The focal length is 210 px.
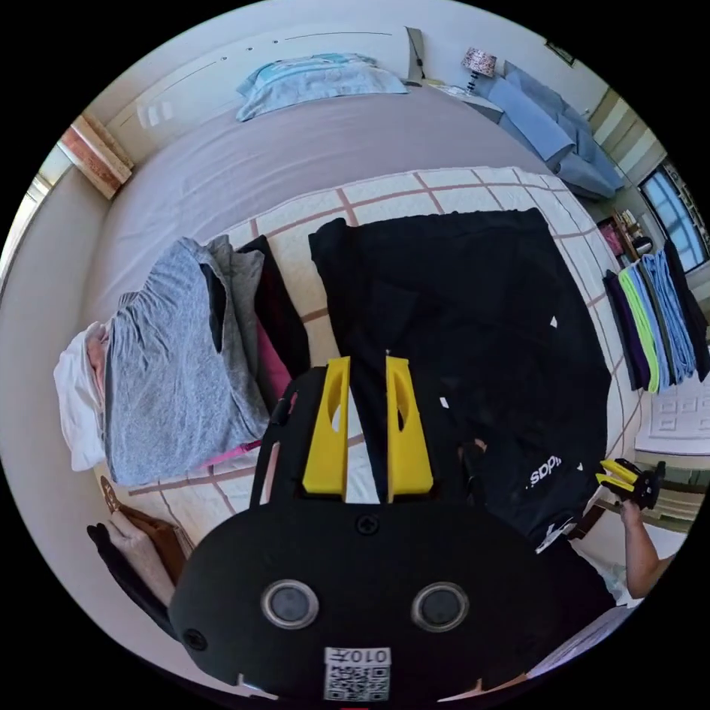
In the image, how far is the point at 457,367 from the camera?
0.27 metres

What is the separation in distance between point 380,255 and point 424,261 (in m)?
0.07

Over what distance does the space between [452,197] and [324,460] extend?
48.9cm

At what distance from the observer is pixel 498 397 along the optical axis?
25.3cm

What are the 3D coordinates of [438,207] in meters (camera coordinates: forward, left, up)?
(0.323, -0.156, 0.279)

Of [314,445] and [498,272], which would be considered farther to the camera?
[498,272]

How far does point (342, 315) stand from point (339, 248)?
0.10 meters

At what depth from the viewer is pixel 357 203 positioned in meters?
0.32

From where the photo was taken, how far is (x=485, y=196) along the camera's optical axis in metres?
0.33

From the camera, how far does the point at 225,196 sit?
0.34m

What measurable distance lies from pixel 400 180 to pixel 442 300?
11.06 inches

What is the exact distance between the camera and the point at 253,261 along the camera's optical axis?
21.4 cm

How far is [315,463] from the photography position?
0.220ft

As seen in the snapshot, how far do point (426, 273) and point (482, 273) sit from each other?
99mm

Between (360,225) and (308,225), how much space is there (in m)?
0.09

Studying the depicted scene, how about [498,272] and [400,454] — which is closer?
[400,454]

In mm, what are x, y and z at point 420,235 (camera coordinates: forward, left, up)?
(302, -105, 195)

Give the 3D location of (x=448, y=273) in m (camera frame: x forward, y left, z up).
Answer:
(0.291, -0.143, 0.126)

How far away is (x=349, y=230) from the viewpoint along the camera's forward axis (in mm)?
299

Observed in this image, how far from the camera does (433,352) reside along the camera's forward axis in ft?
0.90

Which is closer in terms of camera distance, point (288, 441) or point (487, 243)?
point (288, 441)
